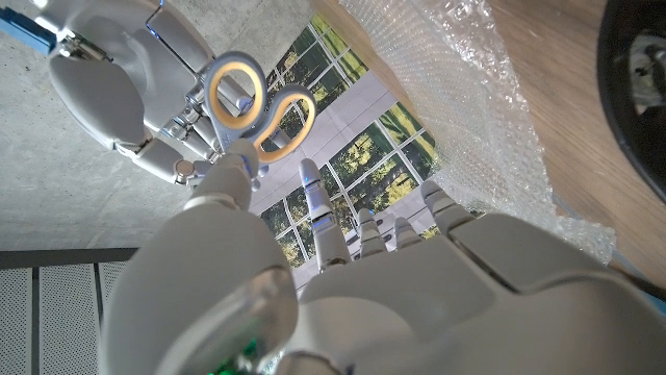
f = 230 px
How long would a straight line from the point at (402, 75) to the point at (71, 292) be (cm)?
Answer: 156.6 centimetres
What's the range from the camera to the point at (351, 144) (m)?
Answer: 0.739 metres
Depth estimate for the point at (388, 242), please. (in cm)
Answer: 61.9 centimetres
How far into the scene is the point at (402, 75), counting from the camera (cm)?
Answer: 49.3 centimetres
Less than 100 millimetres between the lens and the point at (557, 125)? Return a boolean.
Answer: false
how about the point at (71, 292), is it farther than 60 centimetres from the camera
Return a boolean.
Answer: true
